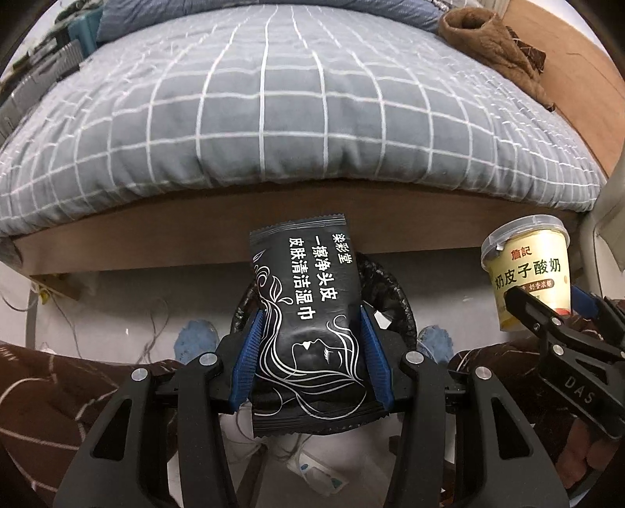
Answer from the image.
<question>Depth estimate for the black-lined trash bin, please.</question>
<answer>The camera is 366 millimeters from the black-lined trash bin.</answer>
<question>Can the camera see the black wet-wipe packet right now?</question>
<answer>Yes.</answer>
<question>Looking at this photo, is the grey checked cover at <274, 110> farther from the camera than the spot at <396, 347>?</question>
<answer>Yes.</answer>
